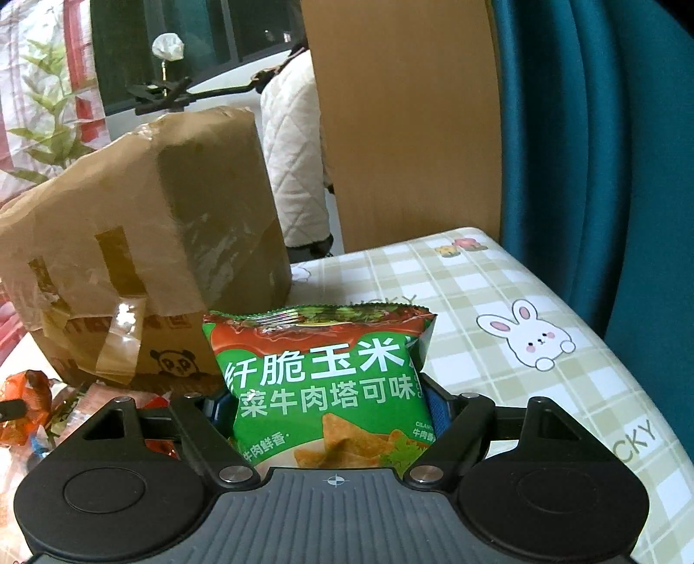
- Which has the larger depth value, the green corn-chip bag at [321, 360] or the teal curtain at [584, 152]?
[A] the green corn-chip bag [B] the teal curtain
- B
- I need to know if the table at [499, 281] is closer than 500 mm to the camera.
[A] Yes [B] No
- A
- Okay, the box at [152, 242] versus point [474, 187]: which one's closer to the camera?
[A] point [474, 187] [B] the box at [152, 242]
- B
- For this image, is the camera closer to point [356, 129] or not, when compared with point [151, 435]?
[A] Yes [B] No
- B
